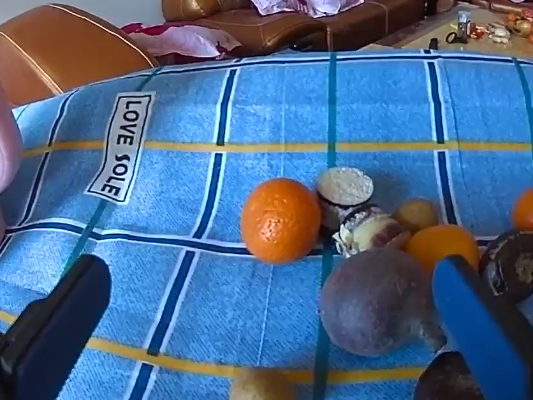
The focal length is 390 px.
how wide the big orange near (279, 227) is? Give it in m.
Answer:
approx. 0.043 m
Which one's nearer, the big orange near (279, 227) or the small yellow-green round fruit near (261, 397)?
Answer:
the small yellow-green round fruit
